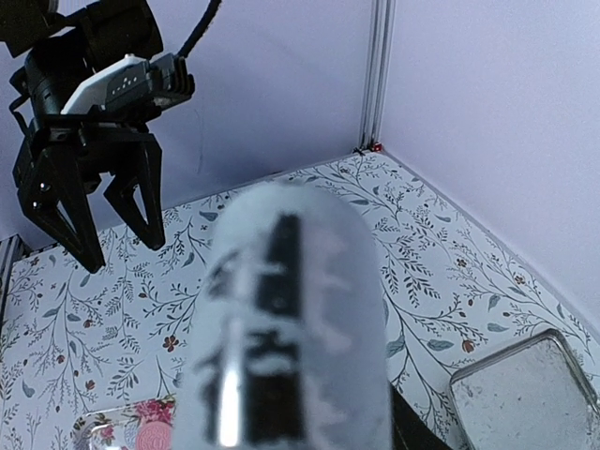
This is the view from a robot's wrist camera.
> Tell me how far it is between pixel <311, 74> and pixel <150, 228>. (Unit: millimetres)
428 millimeters
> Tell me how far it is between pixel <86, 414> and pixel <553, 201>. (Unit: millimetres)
598 millimeters
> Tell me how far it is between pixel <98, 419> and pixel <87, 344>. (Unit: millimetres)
98 millimeters
